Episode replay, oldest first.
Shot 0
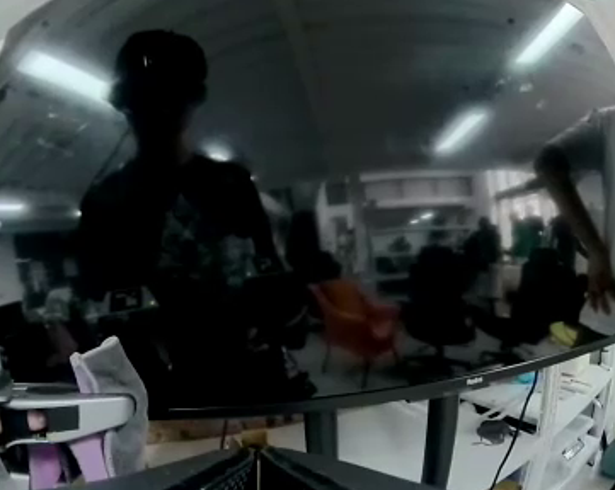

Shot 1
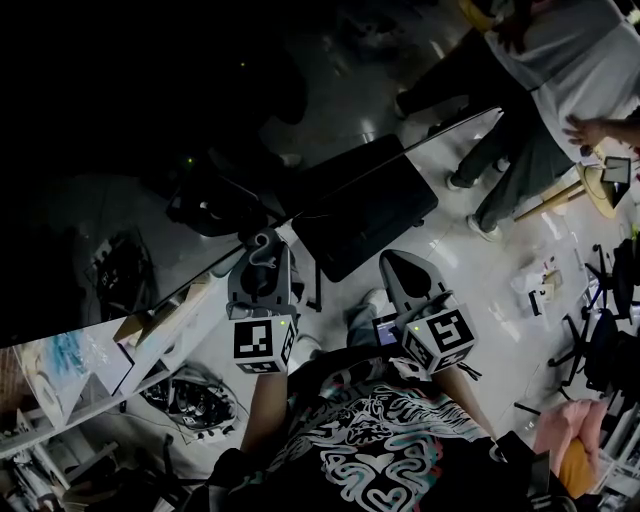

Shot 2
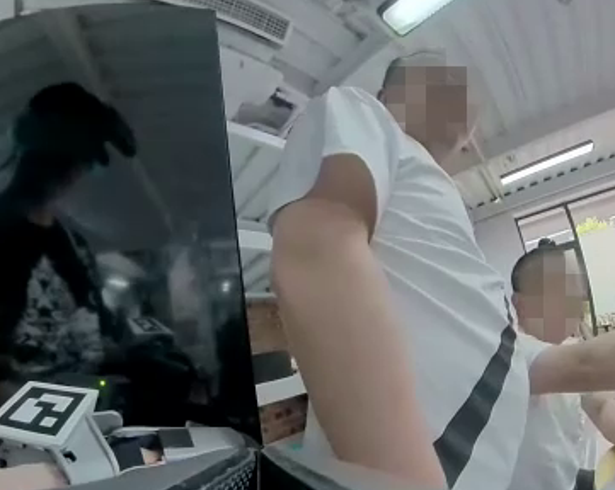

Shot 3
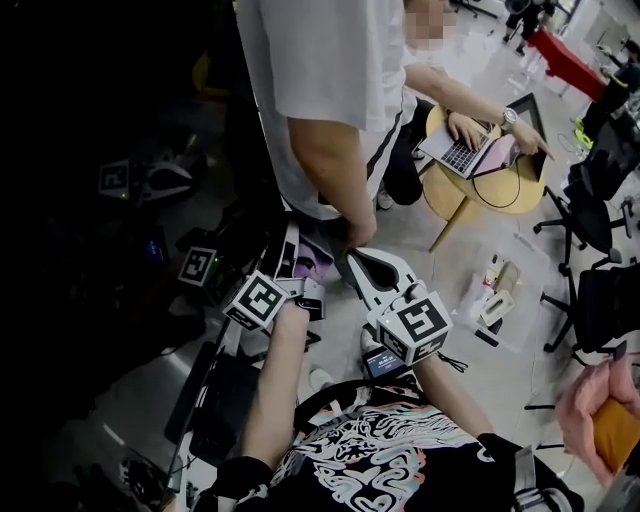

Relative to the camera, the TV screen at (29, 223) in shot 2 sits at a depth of 17.4 centimetres.
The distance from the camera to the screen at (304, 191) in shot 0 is 25.3 centimetres.
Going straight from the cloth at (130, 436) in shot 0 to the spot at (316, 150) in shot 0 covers 31.5 centimetres.
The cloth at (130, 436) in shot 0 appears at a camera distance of 13.9 centimetres.
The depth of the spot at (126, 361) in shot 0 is 17.4 centimetres.
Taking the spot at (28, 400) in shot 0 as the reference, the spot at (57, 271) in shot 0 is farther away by 11.5 centimetres.
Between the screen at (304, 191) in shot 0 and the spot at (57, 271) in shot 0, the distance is 27.8 centimetres.
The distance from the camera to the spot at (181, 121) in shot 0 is 24.4 centimetres.
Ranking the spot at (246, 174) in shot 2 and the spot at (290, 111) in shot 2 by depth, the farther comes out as the spot at (290, 111) in shot 2.
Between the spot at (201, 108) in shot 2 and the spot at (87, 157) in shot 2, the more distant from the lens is the spot at (201, 108) in shot 2.
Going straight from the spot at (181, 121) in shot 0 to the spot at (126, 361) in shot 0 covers 24.3 centimetres.
